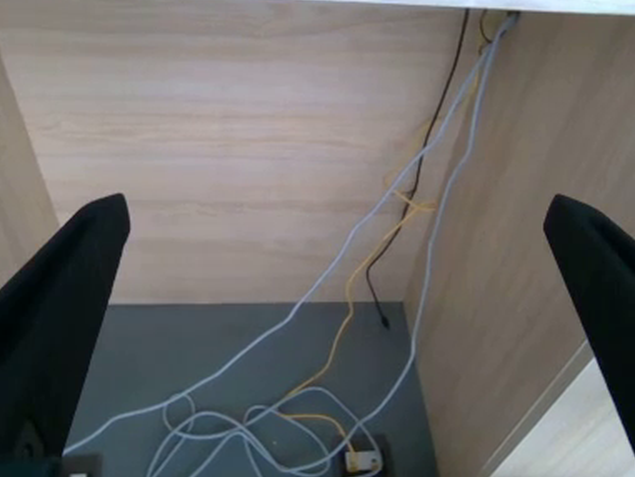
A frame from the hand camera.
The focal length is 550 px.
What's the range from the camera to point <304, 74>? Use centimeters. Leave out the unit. 88.4
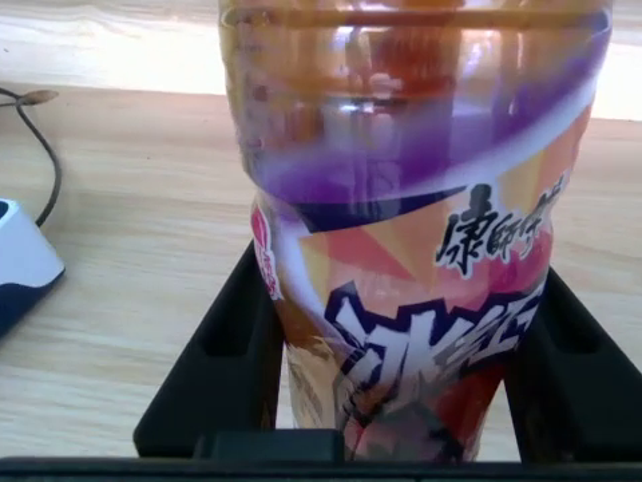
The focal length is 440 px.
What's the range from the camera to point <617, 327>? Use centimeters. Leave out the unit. 27.2
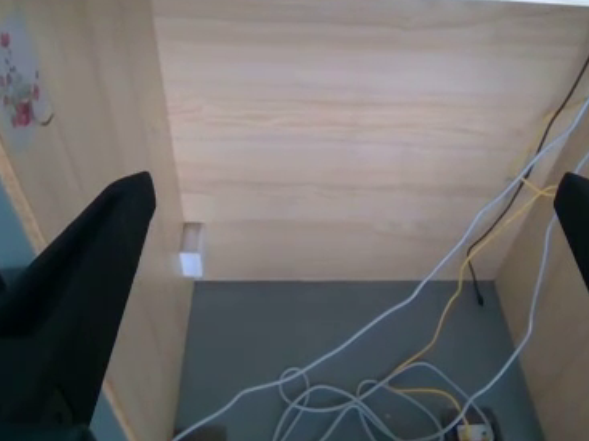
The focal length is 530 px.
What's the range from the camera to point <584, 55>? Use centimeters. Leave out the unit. 86.3
